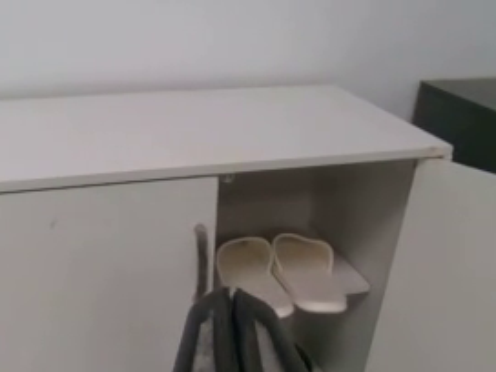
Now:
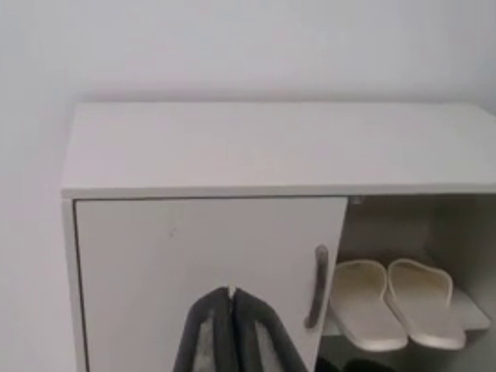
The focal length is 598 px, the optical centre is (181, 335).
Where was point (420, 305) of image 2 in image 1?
[304, 275]
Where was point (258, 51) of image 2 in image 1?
[128, 44]
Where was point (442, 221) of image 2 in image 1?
[320, 196]
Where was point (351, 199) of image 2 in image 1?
[221, 178]
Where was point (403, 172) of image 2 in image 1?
[268, 150]
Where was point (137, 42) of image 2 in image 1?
[7, 40]
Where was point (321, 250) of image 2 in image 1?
[200, 229]
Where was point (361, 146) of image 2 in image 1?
[231, 129]
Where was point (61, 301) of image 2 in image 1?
out of view
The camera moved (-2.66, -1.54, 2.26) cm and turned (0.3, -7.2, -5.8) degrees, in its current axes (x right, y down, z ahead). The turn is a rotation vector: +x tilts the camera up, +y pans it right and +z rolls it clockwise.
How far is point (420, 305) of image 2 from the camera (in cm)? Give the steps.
Match in image 1: (304, 275)
Lens distortion: small
Corrected for the turn = (304, 275) rotated by (-0.3, 7.2, 5.8) degrees = (390, 293)
Parallax in x = 390 - 420 = -30 px
Pixels from centre = 390 - 181 = 209 px
Depth = (focal length * move right - pixels from centre * move ahead) / parallax = (598 * (-2.66) - 209 * 2.26) / (-30) = (-1590.68 - 472.34) / (-30) = -2063.02 / (-30) = 68.8 cm
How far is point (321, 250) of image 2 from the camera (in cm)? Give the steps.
Match in image 1: (200, 229)
Lens distortion: small
Corrected for the turn = (200, 229) rotated by (-0.3, 7.2, 5.8) degrees = (286, 237)
Parallax in x = 286 - 321 = -35 px
Pixels from centre = 286 - 181 = 105 px
Depth = (focal length * move right - pixels from centre * move ahead) / parallax = (598 * (-2.66) - 105 * 2.26) / (-35) = (-1590.68 - 237.3) / (-35) = -1827.98 / (-35) = 52.2 cm
